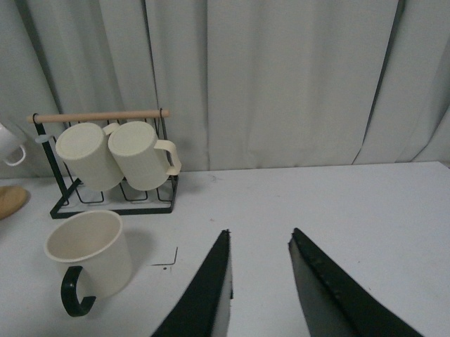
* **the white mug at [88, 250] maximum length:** 0.12 meters
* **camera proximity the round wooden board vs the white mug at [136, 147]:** The white mug
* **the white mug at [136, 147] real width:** 0.09 meters
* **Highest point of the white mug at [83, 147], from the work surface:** 0.17 meters
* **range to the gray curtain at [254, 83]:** 0.53 meters
